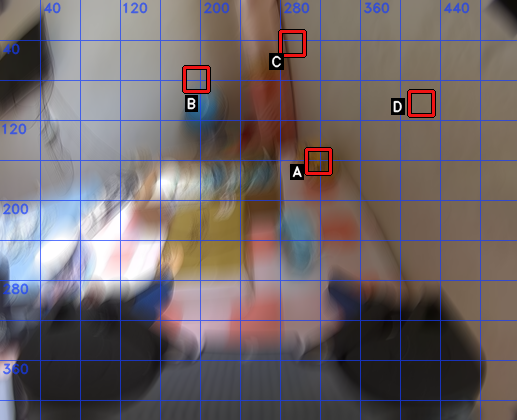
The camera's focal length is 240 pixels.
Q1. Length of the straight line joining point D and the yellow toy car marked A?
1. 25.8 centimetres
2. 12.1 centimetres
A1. 1

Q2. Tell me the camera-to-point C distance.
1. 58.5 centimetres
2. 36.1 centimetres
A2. 1

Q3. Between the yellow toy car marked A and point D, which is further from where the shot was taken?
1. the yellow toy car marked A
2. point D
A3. 1

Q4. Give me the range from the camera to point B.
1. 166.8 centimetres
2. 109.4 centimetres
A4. 2

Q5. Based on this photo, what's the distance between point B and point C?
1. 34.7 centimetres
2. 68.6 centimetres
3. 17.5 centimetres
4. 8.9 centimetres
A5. 2

